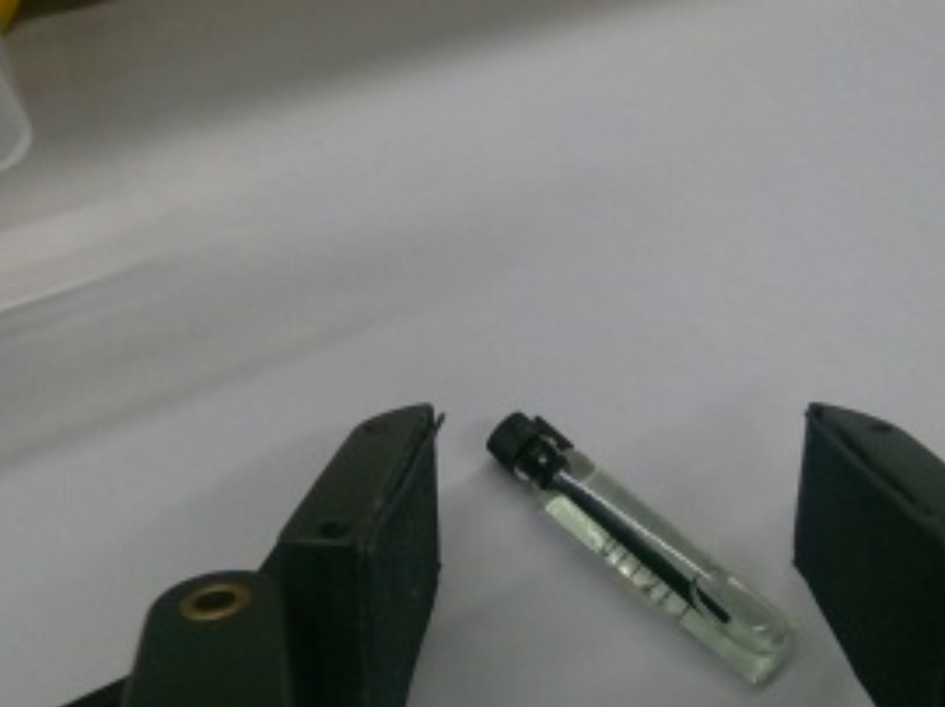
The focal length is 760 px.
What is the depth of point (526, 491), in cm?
11.9
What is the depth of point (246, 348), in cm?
12.8
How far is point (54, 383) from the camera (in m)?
0.12
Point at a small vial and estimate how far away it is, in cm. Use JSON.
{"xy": [670, 568], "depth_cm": 11.0}
